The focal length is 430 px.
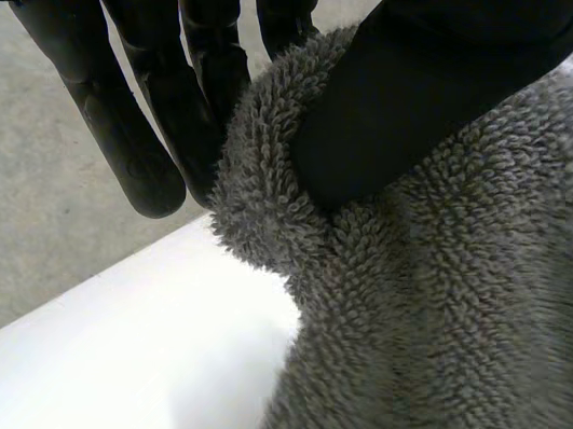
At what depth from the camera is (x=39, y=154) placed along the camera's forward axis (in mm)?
545

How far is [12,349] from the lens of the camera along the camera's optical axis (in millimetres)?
488

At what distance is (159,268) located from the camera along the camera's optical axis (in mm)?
538

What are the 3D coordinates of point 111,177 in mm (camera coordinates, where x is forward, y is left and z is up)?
(591, 248, 53)

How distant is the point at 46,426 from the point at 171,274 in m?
0.208

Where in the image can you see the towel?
(445, 305)

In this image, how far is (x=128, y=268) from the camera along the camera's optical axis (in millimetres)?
579

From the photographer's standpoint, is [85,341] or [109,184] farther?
[109,184]

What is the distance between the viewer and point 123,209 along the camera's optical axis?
60.7 cm

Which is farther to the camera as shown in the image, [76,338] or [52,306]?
[52,306]

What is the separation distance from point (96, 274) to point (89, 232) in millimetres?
64

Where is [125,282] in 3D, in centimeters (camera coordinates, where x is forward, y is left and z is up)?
(53.6, 20.6, -8.8)

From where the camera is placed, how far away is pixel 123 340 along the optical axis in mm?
409

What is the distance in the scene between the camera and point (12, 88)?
0.517 m

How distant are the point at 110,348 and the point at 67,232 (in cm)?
24.8

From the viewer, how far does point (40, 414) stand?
0.347 meters

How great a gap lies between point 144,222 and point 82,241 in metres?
0.089
